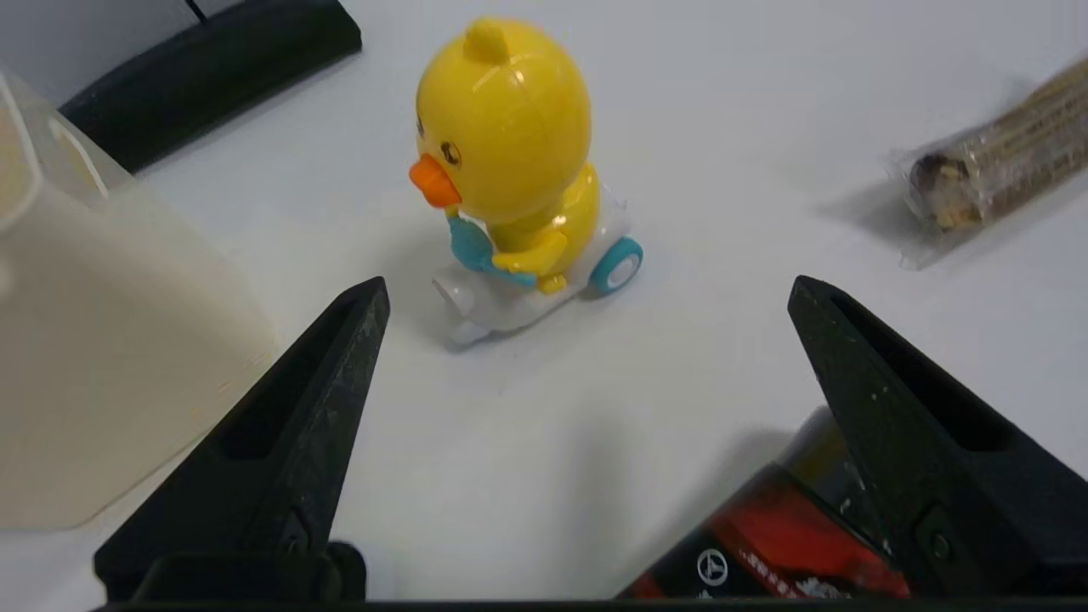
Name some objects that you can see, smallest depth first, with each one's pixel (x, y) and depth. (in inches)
- yellow duck toy: [504, 112]; 5.8 in
- white plastic container: [125, 336]; 7.2 in
- brown plastic-wrapped stick: [983, 174]; 8.0 in
- black cylindrical object: [216, 69]; 12.6 in

